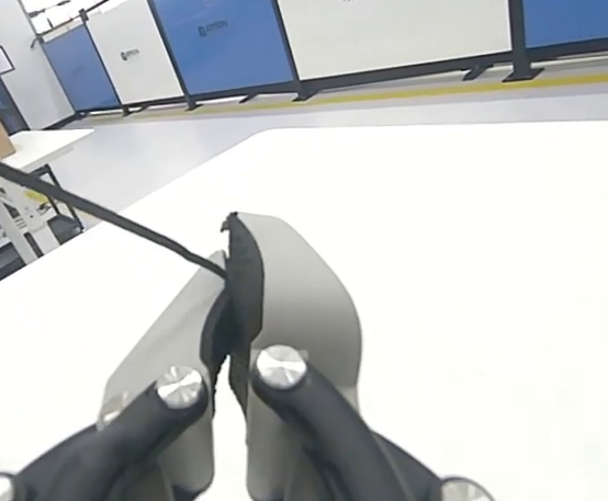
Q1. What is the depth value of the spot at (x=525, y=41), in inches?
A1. 90.6 in or so.

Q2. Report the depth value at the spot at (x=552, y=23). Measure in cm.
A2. The camera is 219.6 cm from the spot at (x=552, y=23).

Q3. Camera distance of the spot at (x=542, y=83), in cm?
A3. Approximately 217.8 cm.

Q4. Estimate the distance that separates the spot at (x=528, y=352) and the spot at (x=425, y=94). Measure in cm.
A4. The distance is about 241.2 cm.

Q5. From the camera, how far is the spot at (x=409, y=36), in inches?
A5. Maybe 102.4 in.

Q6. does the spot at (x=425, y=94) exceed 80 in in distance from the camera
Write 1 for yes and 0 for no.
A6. 1

